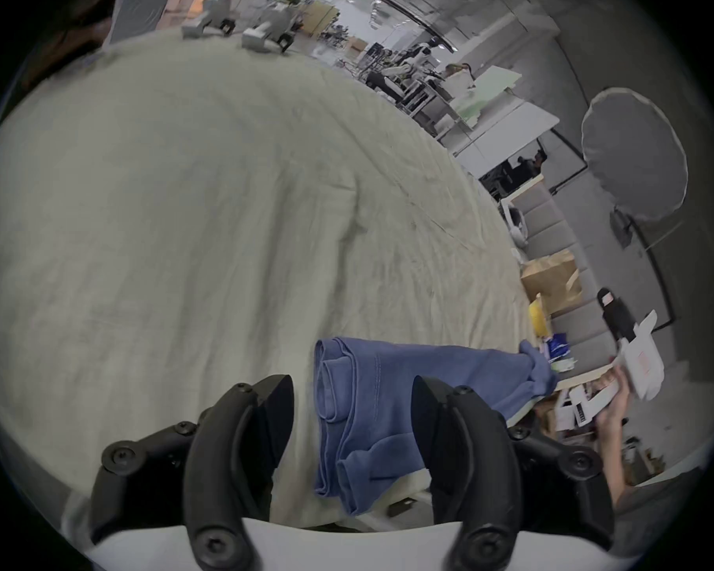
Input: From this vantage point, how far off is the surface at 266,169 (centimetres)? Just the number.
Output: 16.1
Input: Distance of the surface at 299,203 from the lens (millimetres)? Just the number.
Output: 168
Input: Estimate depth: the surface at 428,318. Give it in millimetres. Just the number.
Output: 216
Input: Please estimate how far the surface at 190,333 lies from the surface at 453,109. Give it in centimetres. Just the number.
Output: 414.8
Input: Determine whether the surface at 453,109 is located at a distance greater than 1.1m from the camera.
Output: Yes.
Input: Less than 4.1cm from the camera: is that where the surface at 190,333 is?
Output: No.
